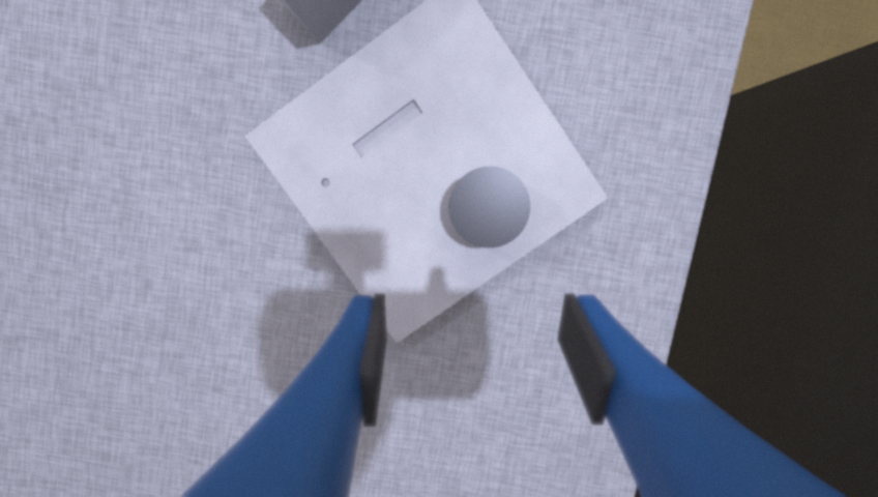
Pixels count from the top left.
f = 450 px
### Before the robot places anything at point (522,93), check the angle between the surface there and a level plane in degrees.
0

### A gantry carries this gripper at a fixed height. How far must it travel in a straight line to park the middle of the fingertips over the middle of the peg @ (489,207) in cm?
3

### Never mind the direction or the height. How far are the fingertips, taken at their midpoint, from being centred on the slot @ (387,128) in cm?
8

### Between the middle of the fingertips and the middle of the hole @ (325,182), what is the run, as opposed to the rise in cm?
9

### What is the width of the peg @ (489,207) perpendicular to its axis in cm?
5

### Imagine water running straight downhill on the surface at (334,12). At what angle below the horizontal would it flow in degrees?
90

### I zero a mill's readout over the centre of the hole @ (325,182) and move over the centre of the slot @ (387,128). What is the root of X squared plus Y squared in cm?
5

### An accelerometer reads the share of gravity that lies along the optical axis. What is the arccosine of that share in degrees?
6

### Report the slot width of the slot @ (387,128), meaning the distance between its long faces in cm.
1

